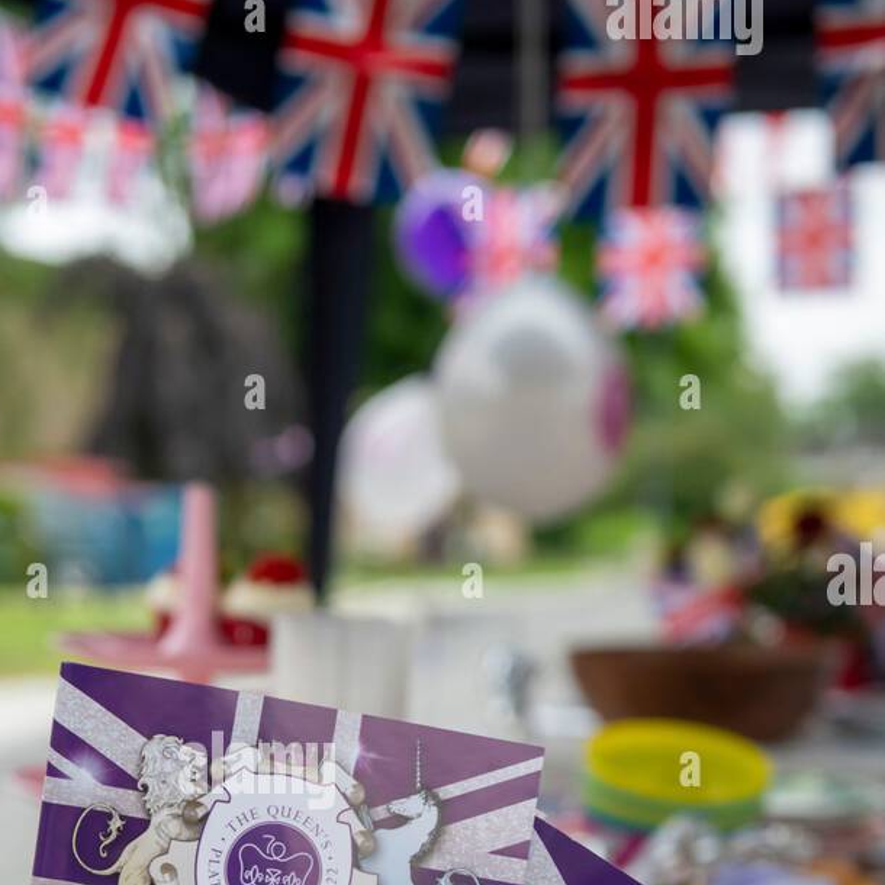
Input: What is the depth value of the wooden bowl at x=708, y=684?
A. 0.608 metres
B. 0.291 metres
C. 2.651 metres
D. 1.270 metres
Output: C
